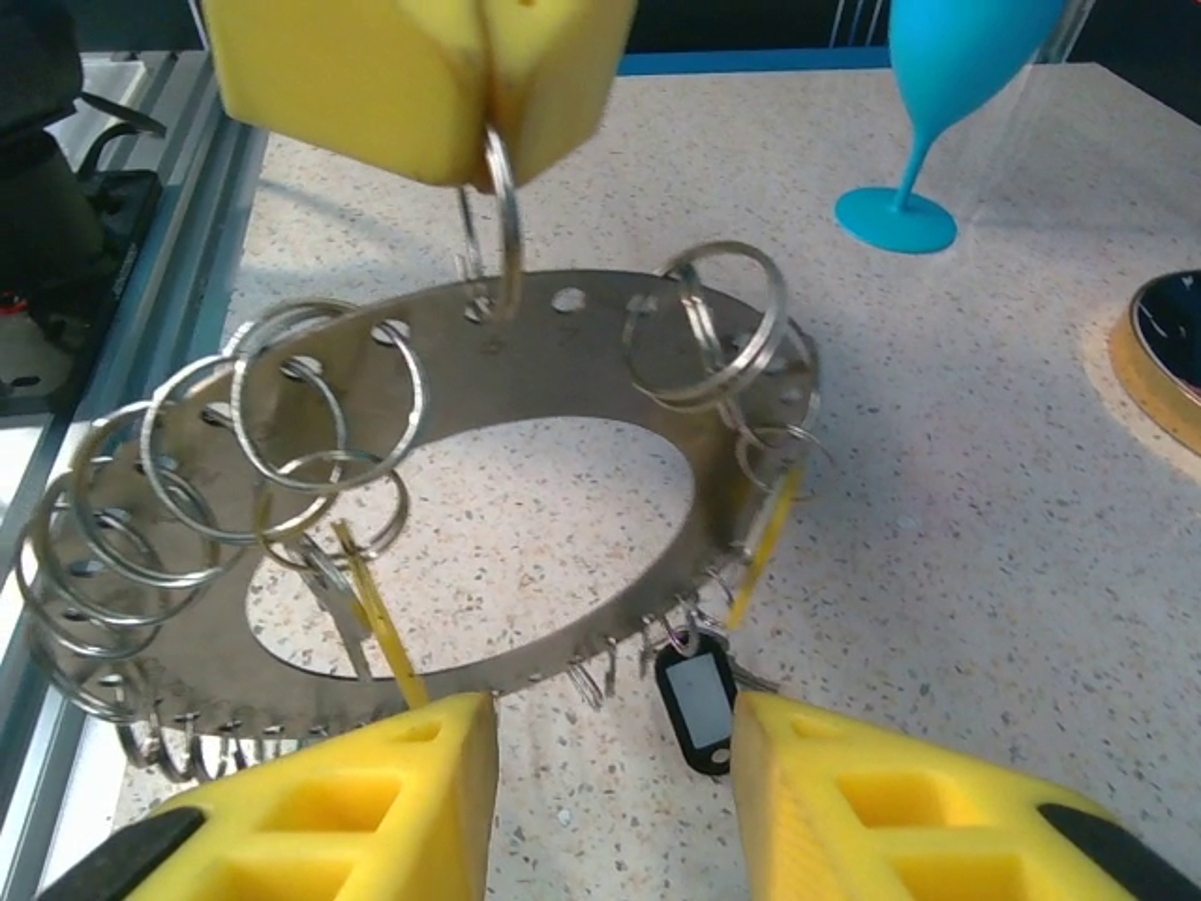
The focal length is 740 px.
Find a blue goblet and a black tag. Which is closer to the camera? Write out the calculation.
Blue goblet: pixel (957, 51), depth ≈ 35.1 cm
Black tag: pixel (699, 689), depth ≈ 22.8 cm
Compare the depths: 22.8 < 35.1
Answer: black tag
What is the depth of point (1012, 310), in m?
0.396
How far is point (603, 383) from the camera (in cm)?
10.7
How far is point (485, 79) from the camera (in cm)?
7.0
